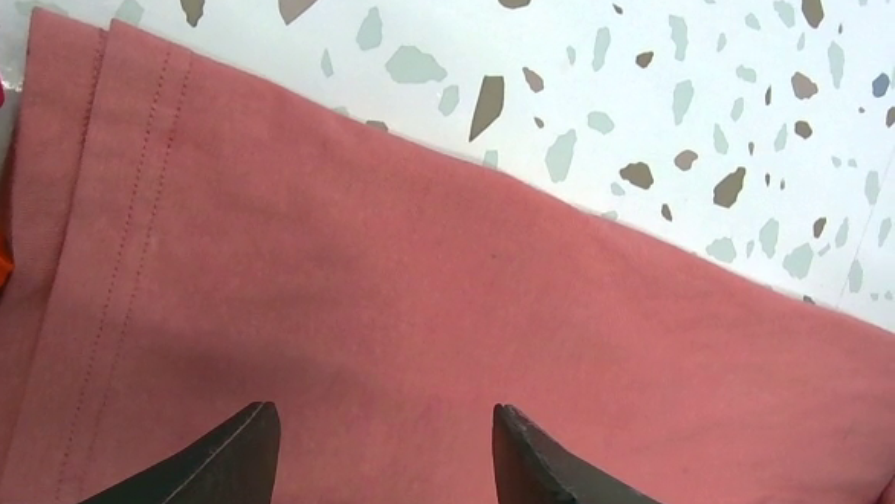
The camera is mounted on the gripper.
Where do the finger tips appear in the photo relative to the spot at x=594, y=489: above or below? The finger tips appear above the spot at x=594, y=489 in the photo.
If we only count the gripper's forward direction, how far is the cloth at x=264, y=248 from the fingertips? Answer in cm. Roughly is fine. It's 6 cm.
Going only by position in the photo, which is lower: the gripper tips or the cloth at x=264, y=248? In the photo, the gripper tips appear lower than the cloth at x=264, y=248.
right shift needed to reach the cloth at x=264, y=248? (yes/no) No.
